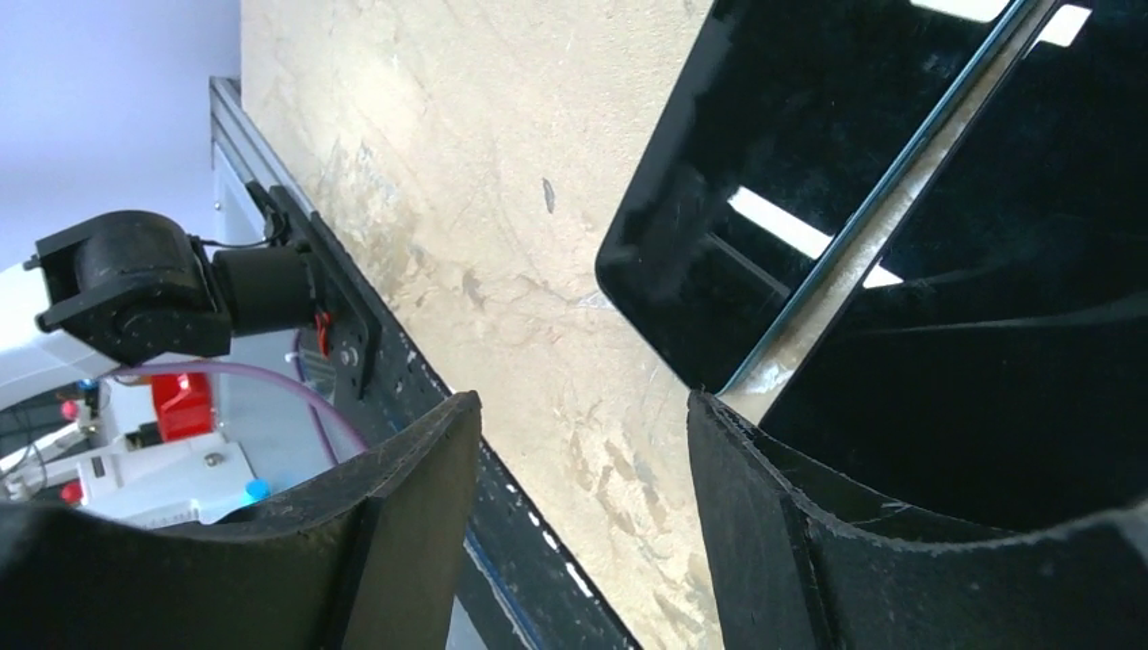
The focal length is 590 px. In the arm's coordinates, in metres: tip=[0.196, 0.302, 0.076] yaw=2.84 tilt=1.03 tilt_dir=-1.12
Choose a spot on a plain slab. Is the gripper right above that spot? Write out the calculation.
Plain slab: at (988, 339)
Spot straight below the gripper: (725, 396)
Gap right in the image ≈ 0.073 m
Gap up in the image ≈ 0.028 m
Image right, in the arm's axes = (cos(yaw), sin(yaw)) = (cos(2.84), sin(2.84)) = (-0.955, 0.297)
Image up, in the arm's axes = (-sin(yaw), cos(yaw)) = (-0.297, -0.955)
Move = gap right × image right + gap up × image up = 0.073 × (-0.955, 0.297) + 0.028 × (-0.297, -0.955) = (-0.078, -0.005) m
New position = tip + move = (0.196, 0.302) + (-0.078, -0.005) = (0.118, 0.297) m
Distance to move = √((-0.078)² + (-0.005)²) = 0.078 m
Lined up (within 0.02 m)? 0.078 ≥ 0.02, so no
